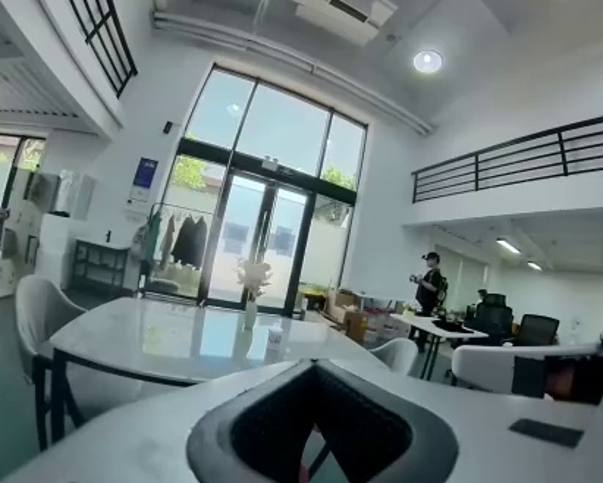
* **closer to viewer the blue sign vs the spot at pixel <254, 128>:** the blue sign
